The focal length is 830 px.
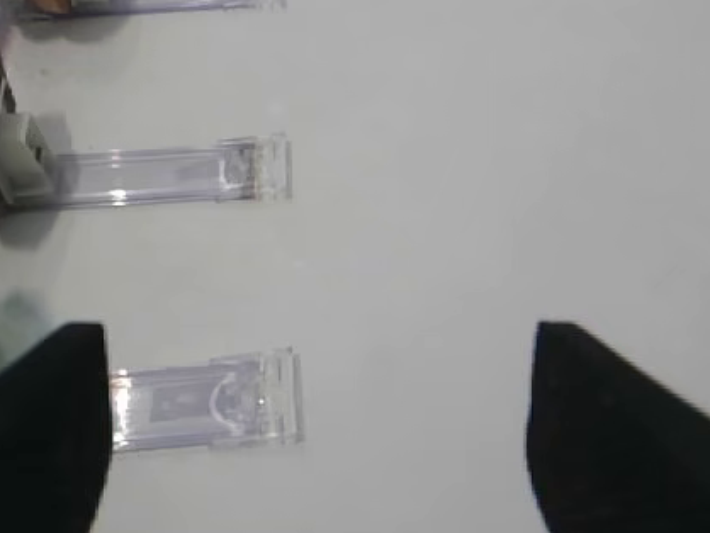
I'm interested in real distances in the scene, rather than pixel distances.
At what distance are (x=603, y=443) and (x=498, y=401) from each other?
10.08 inches

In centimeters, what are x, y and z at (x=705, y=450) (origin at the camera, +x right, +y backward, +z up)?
(3.5, -8.6, -1.8)

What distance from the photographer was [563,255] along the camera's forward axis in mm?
389

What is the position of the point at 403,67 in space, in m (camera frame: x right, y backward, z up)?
(0.027, -0.461, 0.112)

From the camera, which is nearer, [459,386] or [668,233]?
[459,386]

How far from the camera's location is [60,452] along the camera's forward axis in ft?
0.33

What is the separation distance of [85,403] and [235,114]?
34.8 cm

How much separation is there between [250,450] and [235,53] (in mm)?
238

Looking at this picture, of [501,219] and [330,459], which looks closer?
[330,459]

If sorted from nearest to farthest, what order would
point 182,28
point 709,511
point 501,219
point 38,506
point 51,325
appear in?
point 709,511, point 38,506, point 51,325, point 501,219, point 182,28

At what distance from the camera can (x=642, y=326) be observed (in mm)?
369

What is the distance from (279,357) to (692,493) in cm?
29.1

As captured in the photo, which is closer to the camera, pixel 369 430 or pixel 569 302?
pixel 369 430

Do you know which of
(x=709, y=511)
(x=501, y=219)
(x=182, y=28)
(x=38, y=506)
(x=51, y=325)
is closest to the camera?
(x=709, y=511)

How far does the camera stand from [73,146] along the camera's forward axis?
0.43 m

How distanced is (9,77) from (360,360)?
267 mm

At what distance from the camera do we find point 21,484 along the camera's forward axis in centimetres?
9.1

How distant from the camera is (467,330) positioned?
0.37 m

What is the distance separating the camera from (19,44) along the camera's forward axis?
0.47 metres

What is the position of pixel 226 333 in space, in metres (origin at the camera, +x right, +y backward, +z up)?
(-0.057, -0.368, -0.030)

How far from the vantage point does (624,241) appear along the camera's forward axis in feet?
1.29

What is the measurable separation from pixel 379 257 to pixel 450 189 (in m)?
0.05

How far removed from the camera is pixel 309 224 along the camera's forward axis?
40.1 centimetres
